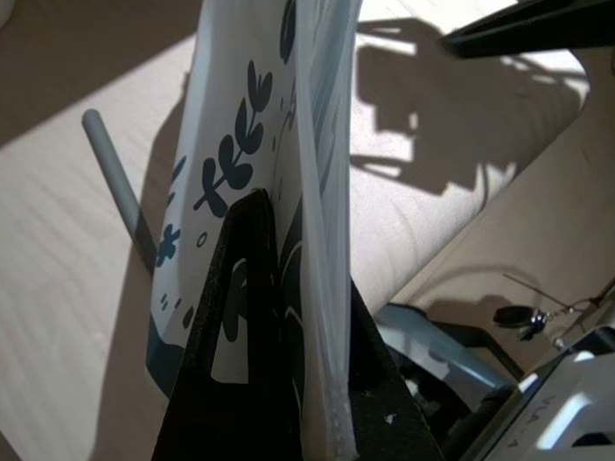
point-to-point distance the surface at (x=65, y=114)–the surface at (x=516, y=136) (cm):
30.1
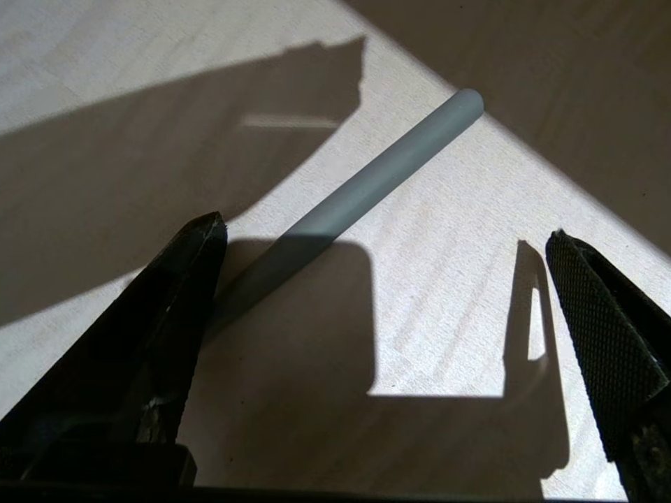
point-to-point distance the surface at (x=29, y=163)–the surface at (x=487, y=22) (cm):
15.0
